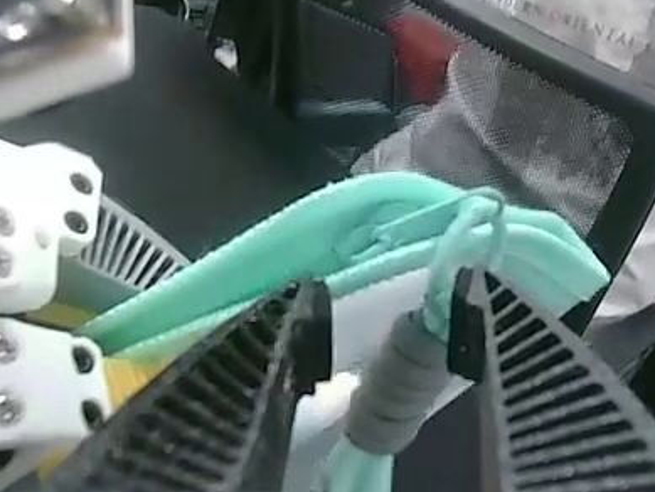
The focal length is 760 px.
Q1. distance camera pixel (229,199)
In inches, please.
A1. Around 21in.

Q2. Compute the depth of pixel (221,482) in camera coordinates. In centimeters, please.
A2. Around 10cm.

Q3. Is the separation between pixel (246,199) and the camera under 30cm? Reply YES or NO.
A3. NO.

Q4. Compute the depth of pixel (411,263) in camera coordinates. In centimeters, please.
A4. Around 16cm.

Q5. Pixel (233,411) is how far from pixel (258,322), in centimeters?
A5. Around 2cm.

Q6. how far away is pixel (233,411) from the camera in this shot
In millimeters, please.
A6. Around 106mm.

